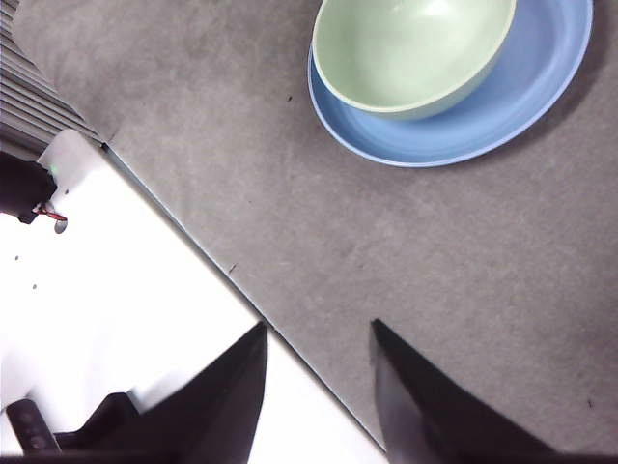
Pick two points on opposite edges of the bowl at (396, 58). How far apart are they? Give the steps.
Actual size ~ 12.7 cm
Edges: (314, 59), (495, 59)
Size in the image = 495 - 314 = 181 px
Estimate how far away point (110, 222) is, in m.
0.441
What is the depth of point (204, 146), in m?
0.418
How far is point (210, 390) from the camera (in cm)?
8.5
